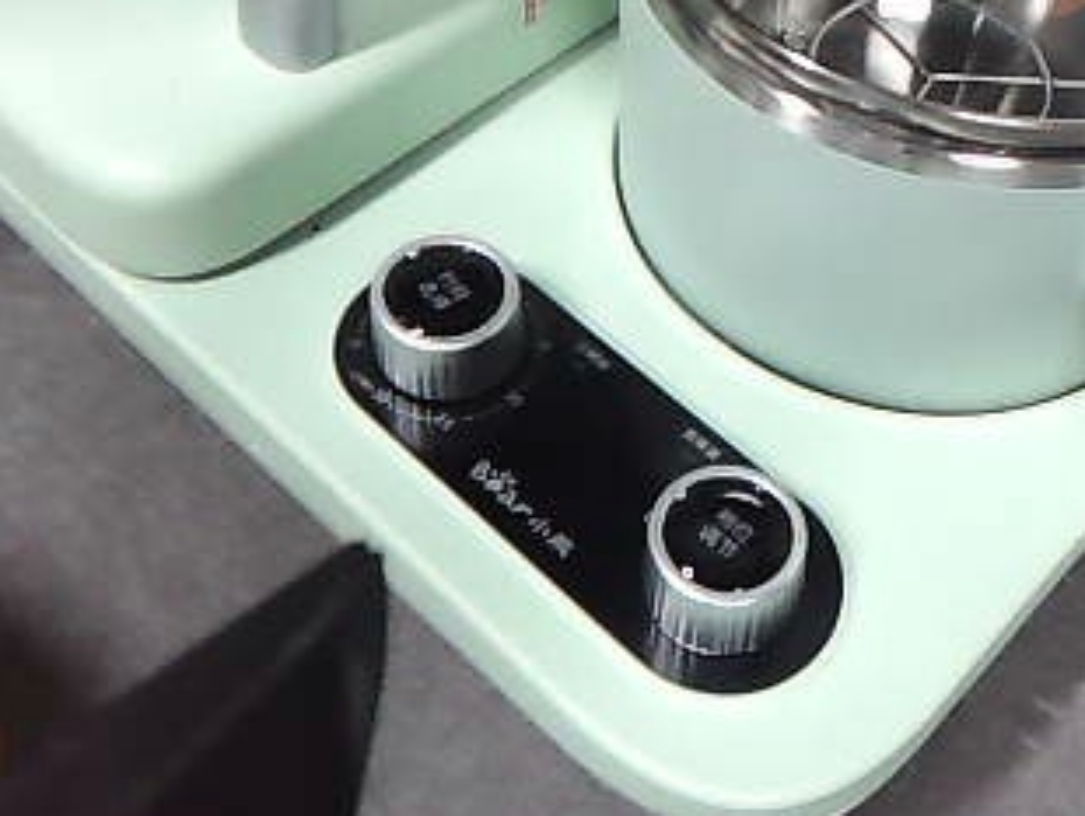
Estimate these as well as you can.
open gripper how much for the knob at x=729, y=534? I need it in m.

0.031

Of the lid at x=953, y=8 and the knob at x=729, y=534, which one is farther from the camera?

lid

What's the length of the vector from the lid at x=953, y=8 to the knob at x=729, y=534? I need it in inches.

6.1

